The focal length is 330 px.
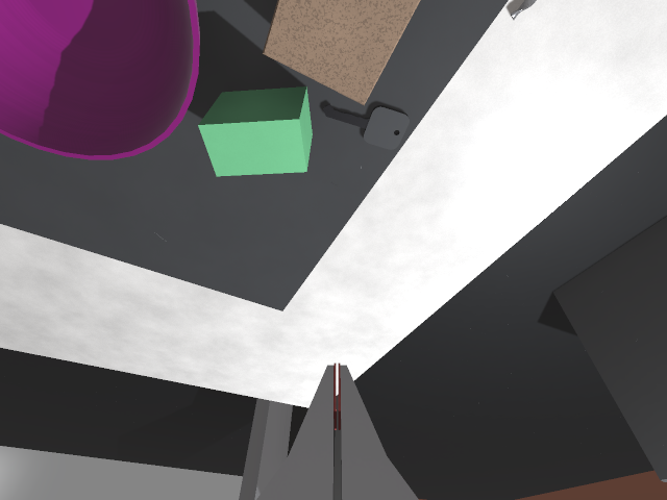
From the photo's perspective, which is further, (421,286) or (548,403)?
(548,403)

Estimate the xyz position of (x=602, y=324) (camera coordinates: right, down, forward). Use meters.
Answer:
(0.962, 0.266, 1.189)

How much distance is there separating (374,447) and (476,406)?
2608mm

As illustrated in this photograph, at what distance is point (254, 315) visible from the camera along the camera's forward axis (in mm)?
419

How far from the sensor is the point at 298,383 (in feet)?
1.82

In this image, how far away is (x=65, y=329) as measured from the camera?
17.83 inches

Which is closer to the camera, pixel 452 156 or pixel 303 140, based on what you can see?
pixel 303 140

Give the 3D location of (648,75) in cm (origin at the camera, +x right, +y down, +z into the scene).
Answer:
(20.6, -11.4, 21.8)

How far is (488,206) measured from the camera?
294 mm

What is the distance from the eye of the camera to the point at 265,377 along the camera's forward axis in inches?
21.34

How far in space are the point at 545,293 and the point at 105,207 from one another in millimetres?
1589

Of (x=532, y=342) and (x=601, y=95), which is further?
(x=532, y=342)

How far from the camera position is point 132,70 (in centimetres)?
21.2

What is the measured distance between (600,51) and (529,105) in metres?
0.04

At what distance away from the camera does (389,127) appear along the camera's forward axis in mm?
240

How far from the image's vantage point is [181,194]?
0.948 ft

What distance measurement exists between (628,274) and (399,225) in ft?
4.25
